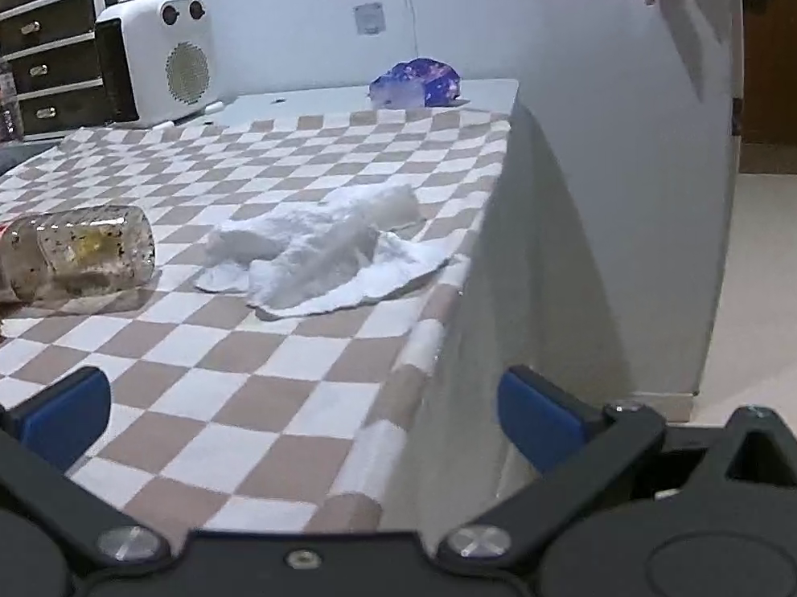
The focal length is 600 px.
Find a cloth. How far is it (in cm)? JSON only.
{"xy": [306, 259], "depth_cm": 38.0}
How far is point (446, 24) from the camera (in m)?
1.01
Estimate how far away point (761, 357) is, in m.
1.19
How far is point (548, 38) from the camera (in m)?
0.95
